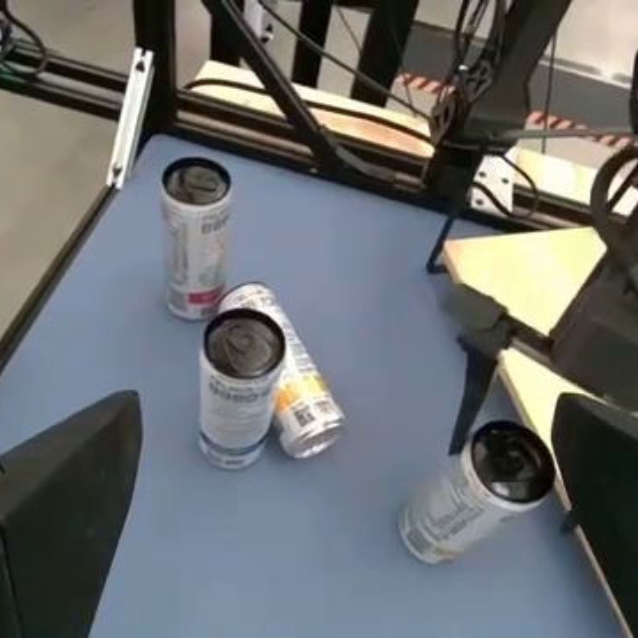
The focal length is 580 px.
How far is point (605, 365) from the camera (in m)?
0.291
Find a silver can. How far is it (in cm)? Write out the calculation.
Pixel: (197, 179)
Edges: (167, 239), (227, 239)
Size in the image = 227 - 167 = 60 px
Physical size ~ 4.9 cm
Distance from the camera = focal length * physical size / size in the image = 580 * 4.9 / 60 = 47.4 cm
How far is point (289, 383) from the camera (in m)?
0.468
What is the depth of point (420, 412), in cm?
53.4
